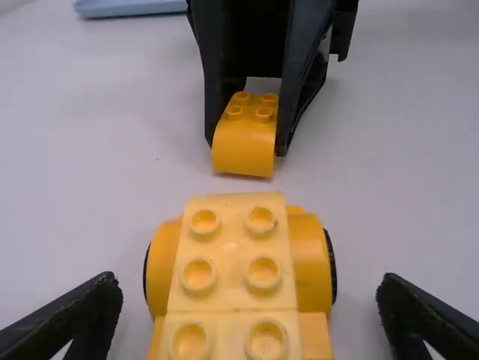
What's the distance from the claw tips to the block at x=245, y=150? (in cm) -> 7.3
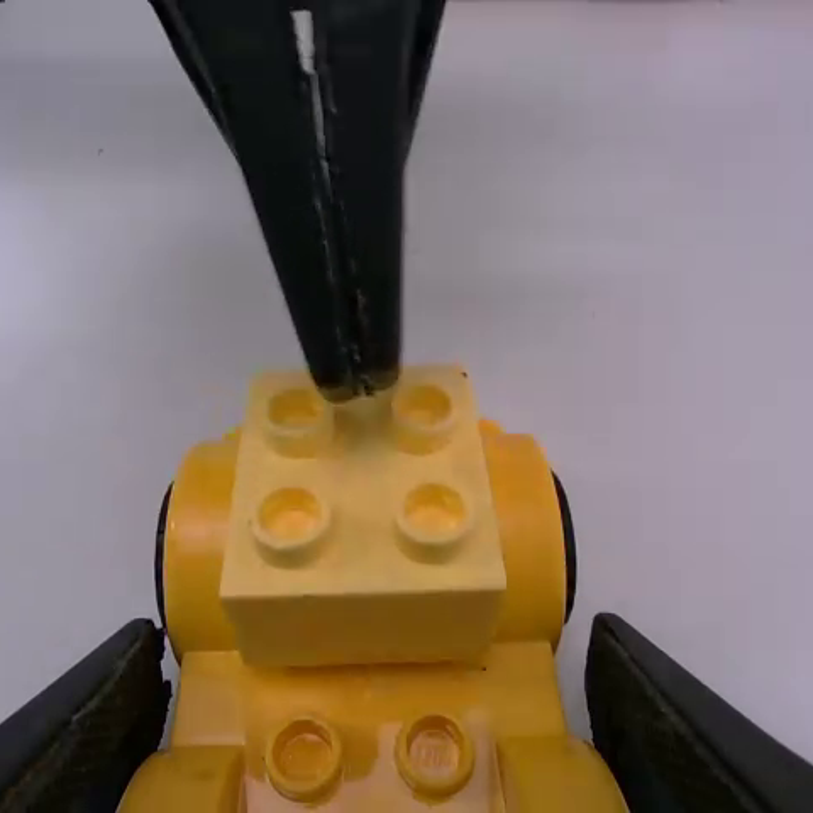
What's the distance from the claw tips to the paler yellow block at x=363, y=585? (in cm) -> 2.3
